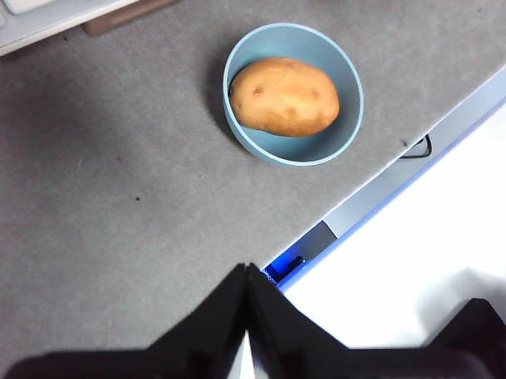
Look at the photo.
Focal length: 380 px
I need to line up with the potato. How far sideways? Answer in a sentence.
It's 2.7 cm to the right.
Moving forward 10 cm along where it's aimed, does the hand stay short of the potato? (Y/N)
Y.
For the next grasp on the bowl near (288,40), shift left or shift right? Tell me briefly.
From what I can see, right.
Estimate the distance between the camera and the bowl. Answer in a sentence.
It's roughly 32.2 cm from the lens.
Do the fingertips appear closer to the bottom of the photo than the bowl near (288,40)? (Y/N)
Y.
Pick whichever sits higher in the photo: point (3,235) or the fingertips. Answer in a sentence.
Point (3,235) is higher in the photo.
